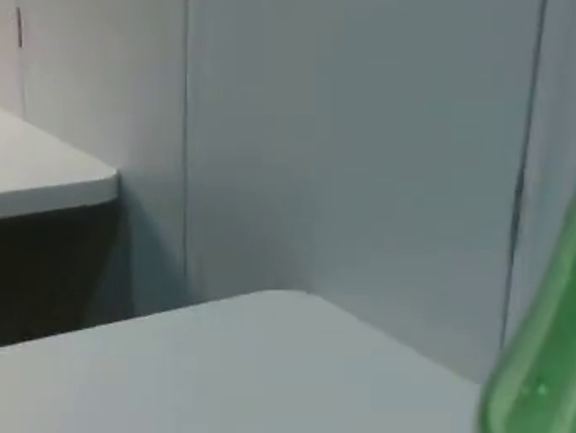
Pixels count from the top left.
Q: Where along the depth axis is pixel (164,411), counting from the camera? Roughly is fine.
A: 24 inches.
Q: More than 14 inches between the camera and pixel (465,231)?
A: Yes.
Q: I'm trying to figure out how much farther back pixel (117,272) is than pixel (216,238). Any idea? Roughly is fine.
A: 7 inches.
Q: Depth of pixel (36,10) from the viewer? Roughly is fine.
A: 46 inches.
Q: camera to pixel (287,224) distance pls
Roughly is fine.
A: 32 inches.
